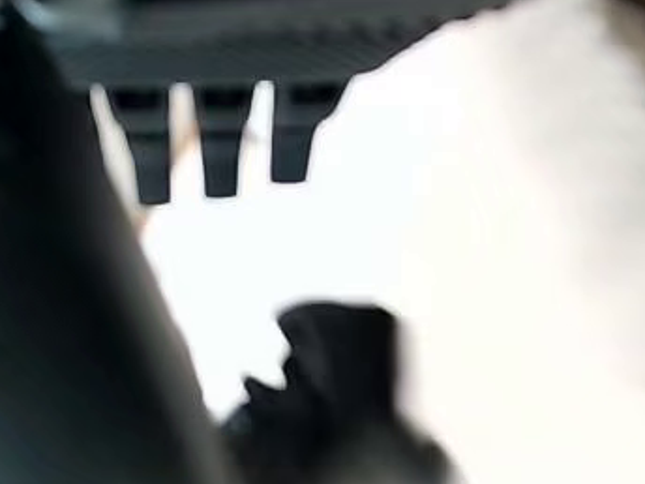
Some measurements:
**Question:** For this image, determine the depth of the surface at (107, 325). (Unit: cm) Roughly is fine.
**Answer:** About 7 cm from the camera.

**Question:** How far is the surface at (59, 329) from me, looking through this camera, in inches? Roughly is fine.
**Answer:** I'd estimate 3 in.

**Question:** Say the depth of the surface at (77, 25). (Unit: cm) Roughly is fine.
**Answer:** Looks like 6 cm.

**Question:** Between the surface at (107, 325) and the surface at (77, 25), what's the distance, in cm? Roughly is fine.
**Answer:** Around 4 cm.

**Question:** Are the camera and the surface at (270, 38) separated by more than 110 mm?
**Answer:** no

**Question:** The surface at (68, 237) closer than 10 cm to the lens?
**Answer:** yes

